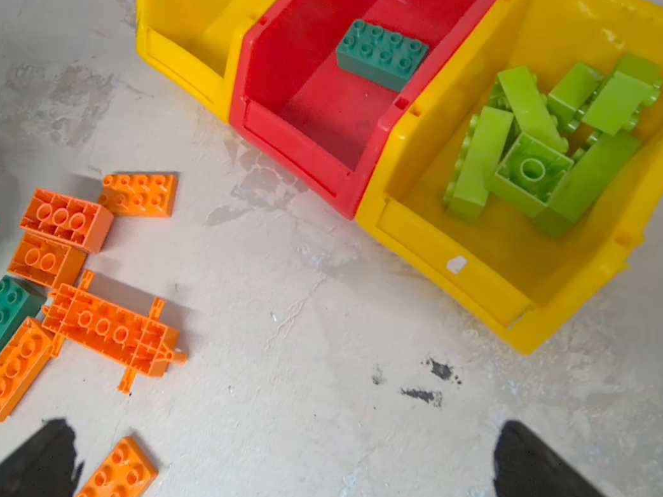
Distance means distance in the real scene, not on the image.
| measured distance point (60,307) to point (341,52) | 11 inches |
| Euclidean point (200,209)–point (270,47) | 5 inches |
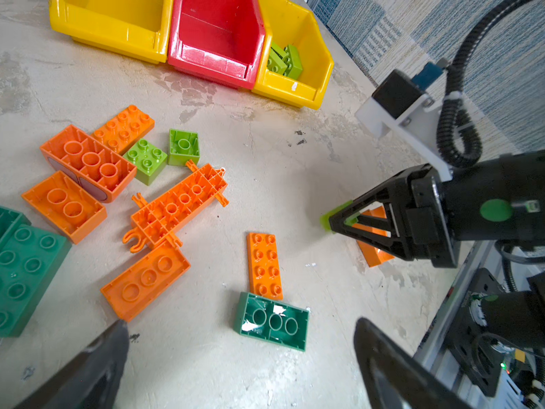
| measured distance point (366,282) to point (219,59) | 13 inches |
| Euclidean point (320,329)–point (325,194) | 7 inches |
